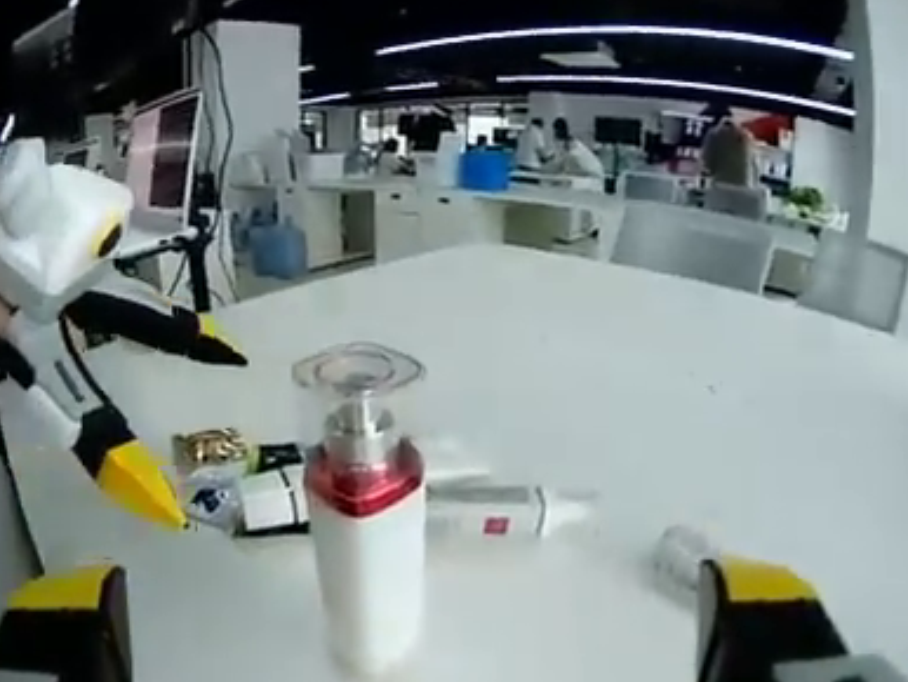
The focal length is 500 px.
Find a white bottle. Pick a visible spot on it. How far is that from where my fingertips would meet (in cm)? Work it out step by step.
Where the fingertips would meet: pixel (456, 551), depth ≈ 12.8 cm
White bottle: pixel (365, 471), depth ≈ 16.8 cm
Ahead = object depth − fingertip depth = 16.8 − 12.8 = 4.0 cm
Right of the fingertips ≈ -2.9 cm
Down from the fingertips ≈ -1.3 cm
Distance = √(ahead² + right² + down²) = √(4.0² + (-2.9)² + (-1.3)²) = 5.1 cm
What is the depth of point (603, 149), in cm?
472.0
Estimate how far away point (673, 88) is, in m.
4.330
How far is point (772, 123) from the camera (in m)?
3.860
